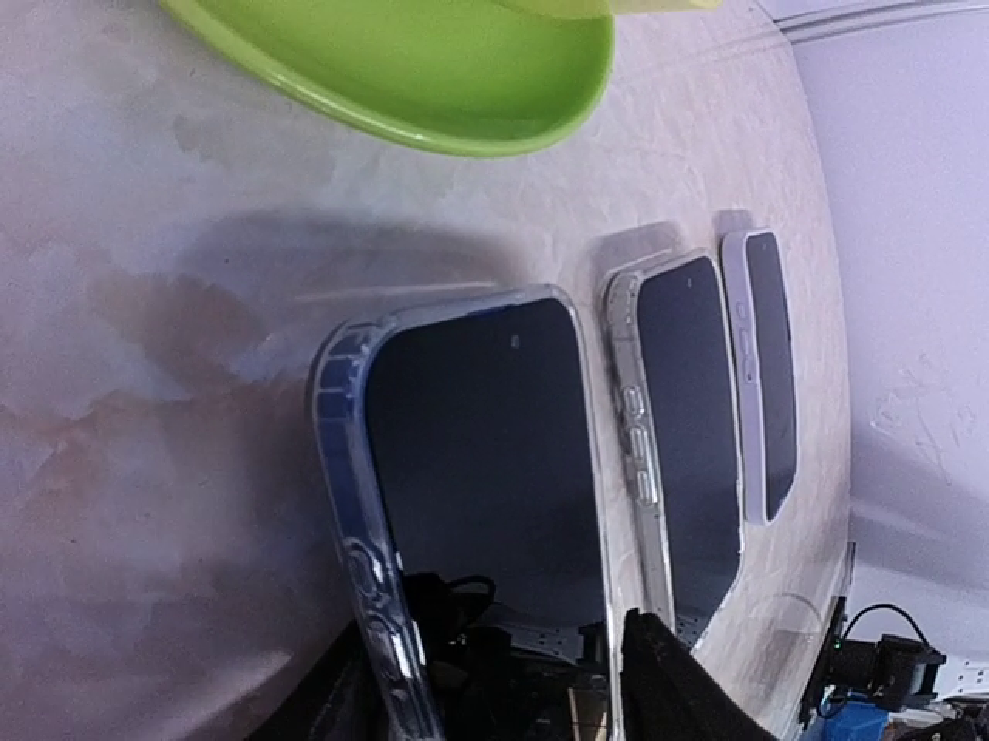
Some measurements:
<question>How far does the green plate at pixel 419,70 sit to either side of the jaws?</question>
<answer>left: 0.7 inches</answer>
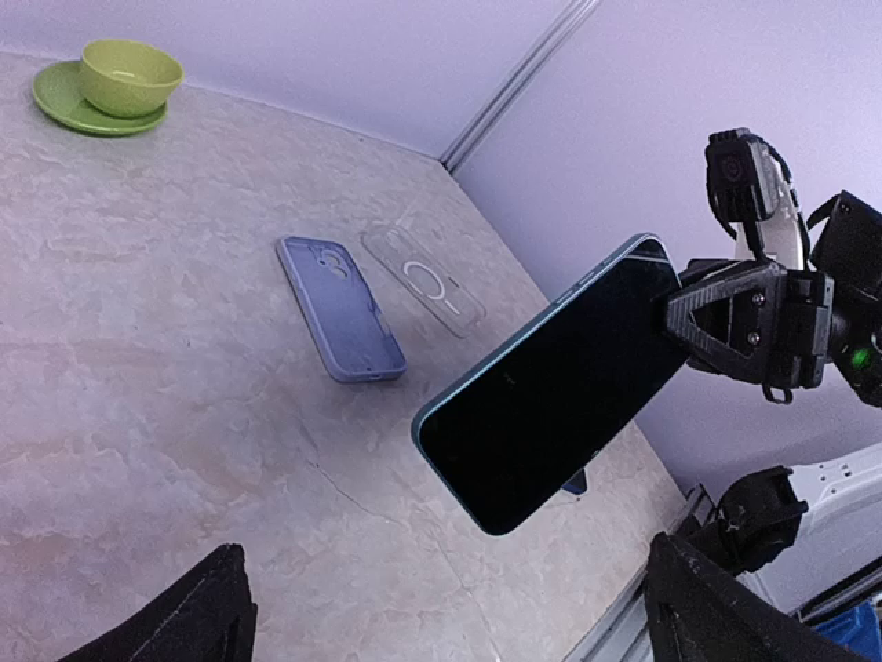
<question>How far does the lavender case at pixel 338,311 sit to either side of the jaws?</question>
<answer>left: 3.4 inches</answer>
